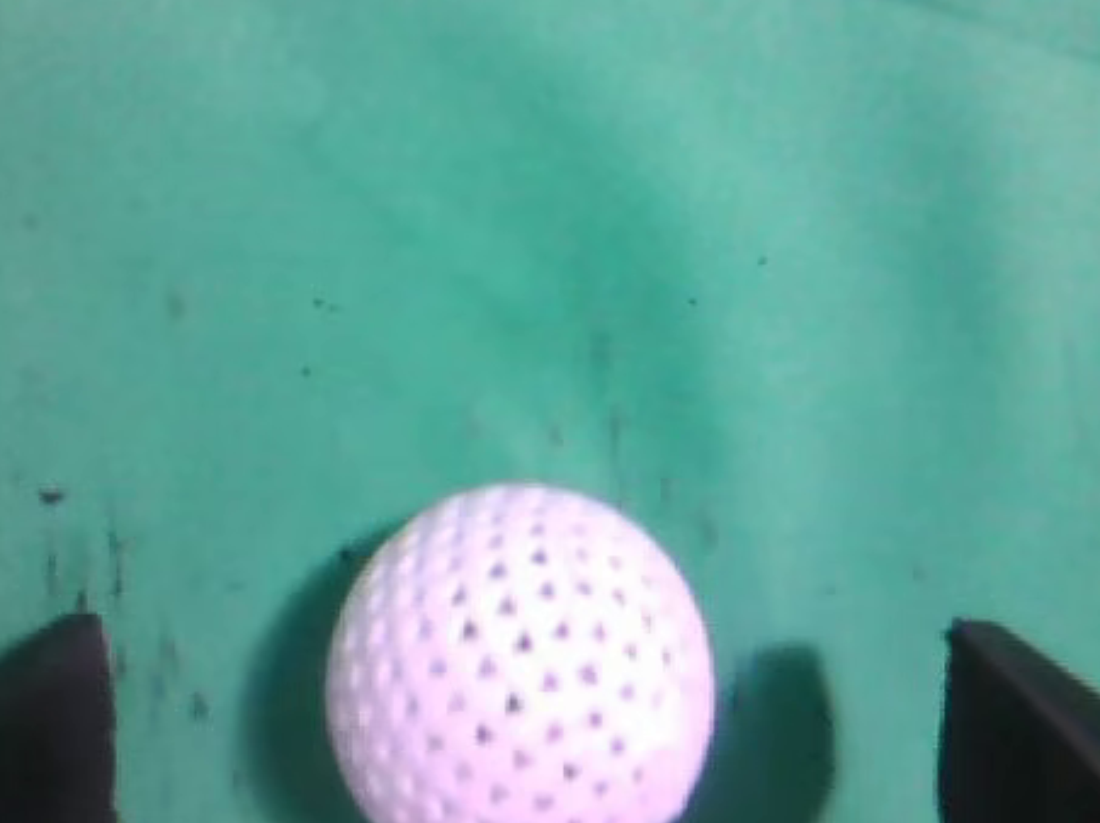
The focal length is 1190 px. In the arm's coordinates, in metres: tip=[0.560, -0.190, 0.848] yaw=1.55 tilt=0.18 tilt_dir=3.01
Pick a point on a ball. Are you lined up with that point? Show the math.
Ball: pixel (520, 688)
Where the gripper would land: (518, 606)
Gap right in the picture ~ 0.000 m
Gap up in the picture ~ -0.004 m
Picture right, in the arm's axes = (cos(yaw), sin(yaw)) = (cos(1.55), sin(1.55)) = (0.021, 1.000)
Picture up, in the arm's axes = (-sin(yaw), cos(yaw)) = (-1.000, 0.021)
Move = gap right * picture right + gap up * picture up = 0.000 * (0.021, 1.000) + (-0.004) * (-1.000, 0.021) = (0.004, 0.000) m
Goal = tip + move = (0.560, -0.190) + (0.004, 0.000) = (0.564, -0.190) m
Distance to move = sqrt(0.004**2 + 0.000**2) = 0.004 m
Lined up (within 0.02 m)? 0.004 < 0.02, so yes
